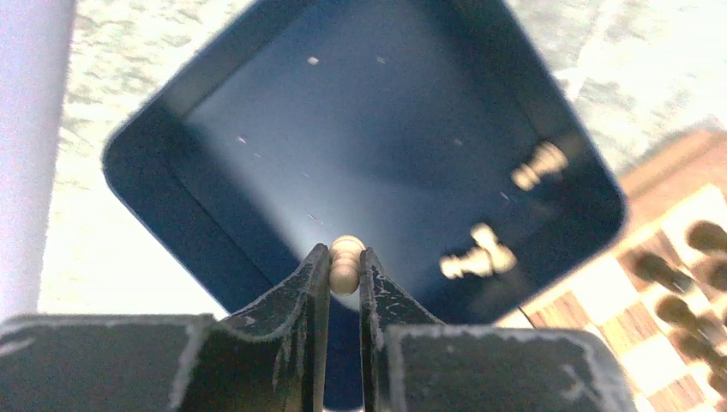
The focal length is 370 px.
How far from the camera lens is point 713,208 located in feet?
0.65

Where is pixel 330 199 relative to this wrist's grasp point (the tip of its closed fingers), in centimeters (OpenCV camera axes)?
(-1.3, -2.3, 7.5)

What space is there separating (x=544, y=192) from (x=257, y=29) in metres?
0.18

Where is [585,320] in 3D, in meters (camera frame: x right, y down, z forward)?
(0.130, 0.066, 0.215)

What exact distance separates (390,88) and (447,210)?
0.258 ft

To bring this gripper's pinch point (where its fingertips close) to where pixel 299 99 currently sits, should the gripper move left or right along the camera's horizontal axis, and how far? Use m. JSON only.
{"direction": "left", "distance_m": 0.030}

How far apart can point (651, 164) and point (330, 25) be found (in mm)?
198

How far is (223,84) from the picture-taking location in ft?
0.68

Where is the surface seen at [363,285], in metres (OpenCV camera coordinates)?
(0.000, 0.021, 0.101)

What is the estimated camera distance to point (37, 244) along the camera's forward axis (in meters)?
0.24

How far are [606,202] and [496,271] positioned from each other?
7.0cm

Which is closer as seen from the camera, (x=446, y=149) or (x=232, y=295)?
(x=232, y=295)

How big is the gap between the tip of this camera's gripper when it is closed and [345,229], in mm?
79

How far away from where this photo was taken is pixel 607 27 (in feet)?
0.66

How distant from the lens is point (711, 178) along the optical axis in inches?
7.63

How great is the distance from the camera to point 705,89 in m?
0.21

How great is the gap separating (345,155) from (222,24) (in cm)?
9.9

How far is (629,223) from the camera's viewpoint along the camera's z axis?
20.0cm

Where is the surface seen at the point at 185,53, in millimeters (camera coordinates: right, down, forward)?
(-100, -87, 208)

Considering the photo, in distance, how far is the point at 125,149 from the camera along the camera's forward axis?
174 mm

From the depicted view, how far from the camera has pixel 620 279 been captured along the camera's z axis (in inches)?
8.19

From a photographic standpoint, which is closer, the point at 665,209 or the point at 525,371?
the point at 525,371

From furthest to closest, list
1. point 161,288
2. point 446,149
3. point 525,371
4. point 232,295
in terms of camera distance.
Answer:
point 161,288 > point 446,149 > point 232,295 > point 525,371

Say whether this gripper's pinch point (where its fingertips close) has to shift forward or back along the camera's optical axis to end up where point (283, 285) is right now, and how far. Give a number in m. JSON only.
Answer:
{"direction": "back", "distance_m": 0.049}

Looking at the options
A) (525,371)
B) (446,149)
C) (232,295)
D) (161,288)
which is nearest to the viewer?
(525,371)

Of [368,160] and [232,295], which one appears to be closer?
[232,295]

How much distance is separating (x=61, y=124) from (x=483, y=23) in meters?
0.24
